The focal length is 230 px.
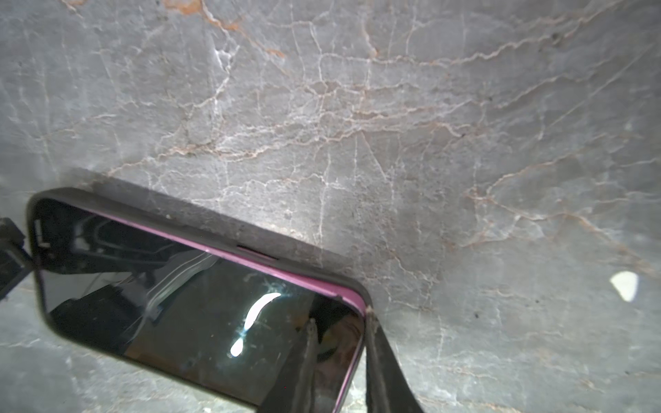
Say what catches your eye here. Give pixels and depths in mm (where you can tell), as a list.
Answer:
- white scrap [624, 284]
- dark phone case [207, 239]: 100 mm

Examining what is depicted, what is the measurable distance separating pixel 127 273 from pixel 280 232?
7.0cm

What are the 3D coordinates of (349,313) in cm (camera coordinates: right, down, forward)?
(0.4, 4.4, 9.5)

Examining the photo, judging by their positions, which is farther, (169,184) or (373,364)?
(169,184)

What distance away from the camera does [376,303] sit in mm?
104

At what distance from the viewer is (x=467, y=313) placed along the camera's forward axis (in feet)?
0.329

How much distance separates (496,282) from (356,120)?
0.274 feet

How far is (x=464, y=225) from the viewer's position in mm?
92

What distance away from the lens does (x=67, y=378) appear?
0.138 metres

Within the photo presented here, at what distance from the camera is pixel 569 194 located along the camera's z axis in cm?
8.6

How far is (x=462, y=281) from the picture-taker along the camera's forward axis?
0.097 m

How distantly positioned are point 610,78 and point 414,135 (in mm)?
64

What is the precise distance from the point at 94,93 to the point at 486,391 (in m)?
0.210

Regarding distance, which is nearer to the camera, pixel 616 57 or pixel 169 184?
pixel 616 57

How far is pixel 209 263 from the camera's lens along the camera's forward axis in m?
0.098

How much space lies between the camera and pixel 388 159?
3.55 inches

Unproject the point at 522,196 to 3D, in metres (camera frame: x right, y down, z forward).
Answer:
(0.069, -0.001, 0.088)
